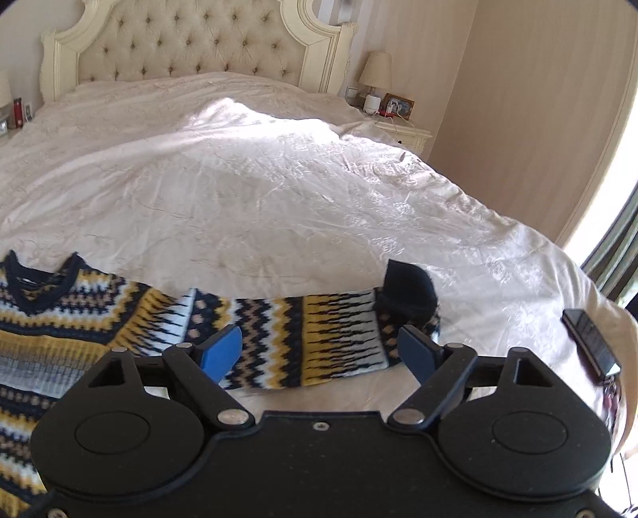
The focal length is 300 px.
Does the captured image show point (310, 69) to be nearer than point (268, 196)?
No

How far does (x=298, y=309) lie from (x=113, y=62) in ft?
5.566

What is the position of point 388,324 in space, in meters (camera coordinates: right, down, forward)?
(0.072, 0.067, 0.314)

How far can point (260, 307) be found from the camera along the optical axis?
35.5 cm

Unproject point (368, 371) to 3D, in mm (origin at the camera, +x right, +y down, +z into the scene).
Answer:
(45, 108, 276)

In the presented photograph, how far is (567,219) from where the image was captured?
973 mm

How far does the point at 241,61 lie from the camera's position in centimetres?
130.8

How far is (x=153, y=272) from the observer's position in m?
0.377

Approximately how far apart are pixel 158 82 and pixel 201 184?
94.1 cm

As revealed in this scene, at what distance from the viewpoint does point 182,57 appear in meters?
1.171

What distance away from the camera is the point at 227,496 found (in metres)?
0.035

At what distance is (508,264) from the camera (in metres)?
0.430

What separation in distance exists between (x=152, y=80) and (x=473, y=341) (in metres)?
1.556

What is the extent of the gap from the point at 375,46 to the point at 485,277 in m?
1.801

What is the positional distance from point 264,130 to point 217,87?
1.603 feet

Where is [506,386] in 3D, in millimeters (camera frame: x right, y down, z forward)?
(48, 32, 62)

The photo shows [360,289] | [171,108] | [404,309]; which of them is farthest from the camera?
[171,108]

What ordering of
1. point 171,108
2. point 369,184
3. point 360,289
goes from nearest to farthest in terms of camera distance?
1. point 360,289
2. point 369,184
3. point 171,108

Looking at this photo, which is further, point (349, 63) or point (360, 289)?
point (349, 63)

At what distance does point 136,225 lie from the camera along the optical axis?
439 millimetres

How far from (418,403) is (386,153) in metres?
0.958

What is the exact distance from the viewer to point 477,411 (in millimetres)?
54

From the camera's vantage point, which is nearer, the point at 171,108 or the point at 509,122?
the point at 171,108
